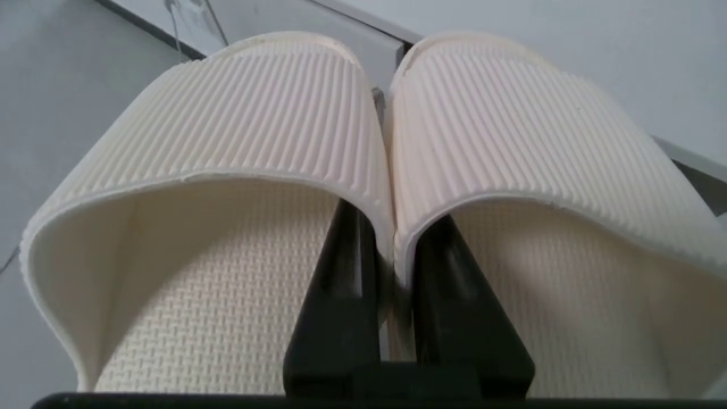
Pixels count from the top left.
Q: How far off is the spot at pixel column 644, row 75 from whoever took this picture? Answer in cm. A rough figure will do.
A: I'd say 25 centimeters.
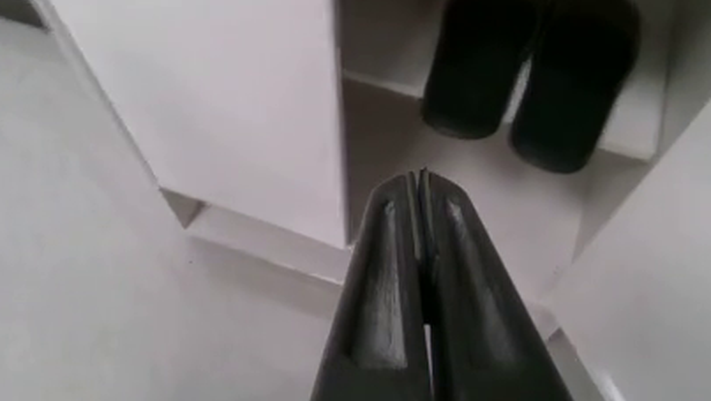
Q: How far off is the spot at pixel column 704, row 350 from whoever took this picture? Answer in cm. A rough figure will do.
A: I'd say 47 centimeters.
